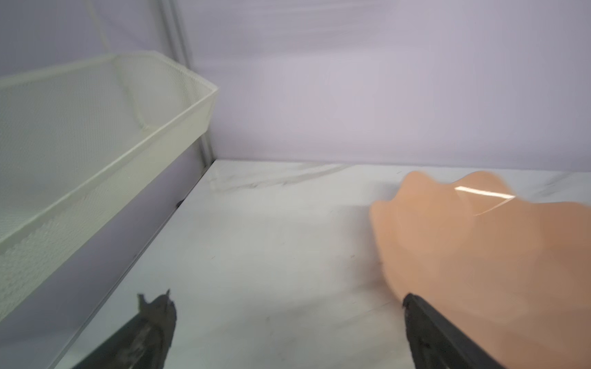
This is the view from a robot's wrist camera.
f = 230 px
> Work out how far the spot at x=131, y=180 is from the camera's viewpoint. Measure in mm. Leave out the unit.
196
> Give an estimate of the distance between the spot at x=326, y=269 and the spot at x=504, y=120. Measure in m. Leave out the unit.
0.42
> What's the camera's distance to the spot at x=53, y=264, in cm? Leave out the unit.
15
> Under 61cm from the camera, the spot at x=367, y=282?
yes
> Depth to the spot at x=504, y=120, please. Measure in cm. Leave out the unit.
43
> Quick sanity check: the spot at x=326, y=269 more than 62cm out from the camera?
no
